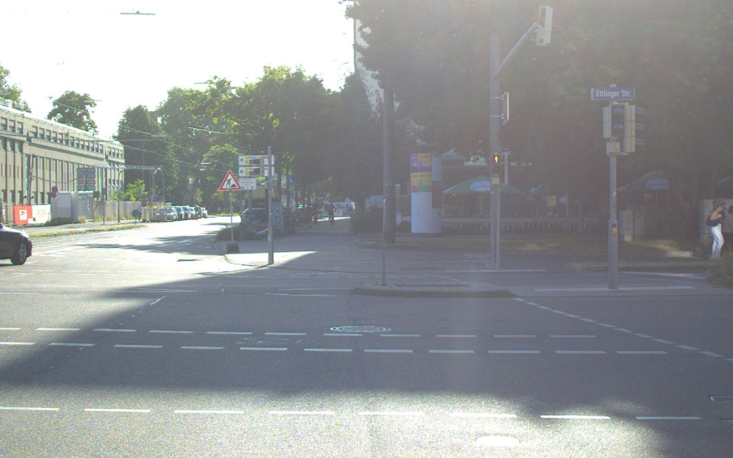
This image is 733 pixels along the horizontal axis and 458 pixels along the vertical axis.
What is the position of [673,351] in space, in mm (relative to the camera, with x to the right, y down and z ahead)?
(3408, 1355, 16582)

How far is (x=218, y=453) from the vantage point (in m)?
9.56

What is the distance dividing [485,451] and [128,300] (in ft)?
47.9

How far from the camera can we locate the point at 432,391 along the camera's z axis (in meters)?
13.0

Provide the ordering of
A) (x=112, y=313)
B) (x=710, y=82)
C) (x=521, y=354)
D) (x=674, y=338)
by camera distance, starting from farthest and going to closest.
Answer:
(x=710, y=82) → (x=112, y=313) → (x=674, y=338) → (x=521, y=354)

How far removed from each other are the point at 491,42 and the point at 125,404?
33768mm

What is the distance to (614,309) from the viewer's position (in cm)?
2205

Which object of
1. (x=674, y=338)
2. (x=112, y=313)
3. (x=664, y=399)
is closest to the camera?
(x=664, y=399)

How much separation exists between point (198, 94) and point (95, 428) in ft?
227

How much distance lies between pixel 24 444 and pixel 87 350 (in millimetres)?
6118

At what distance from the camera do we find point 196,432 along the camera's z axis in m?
10.5

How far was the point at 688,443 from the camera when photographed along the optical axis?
34.3ft

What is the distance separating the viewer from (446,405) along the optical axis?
39.7 feet

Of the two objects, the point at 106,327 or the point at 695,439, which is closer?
the point at 695,439

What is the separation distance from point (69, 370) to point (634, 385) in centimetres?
531

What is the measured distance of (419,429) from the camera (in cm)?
1075

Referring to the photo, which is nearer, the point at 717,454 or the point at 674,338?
the point at 717,454

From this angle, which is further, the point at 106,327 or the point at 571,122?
the point at 571,122

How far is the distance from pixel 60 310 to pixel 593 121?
25.0 meters

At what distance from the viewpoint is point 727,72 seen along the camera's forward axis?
42961 mm

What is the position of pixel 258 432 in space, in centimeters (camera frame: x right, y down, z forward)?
(-76, 142, 1055)

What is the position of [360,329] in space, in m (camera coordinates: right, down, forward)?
(-0.07, 1.27, 19.15)

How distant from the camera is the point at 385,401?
40.1ft
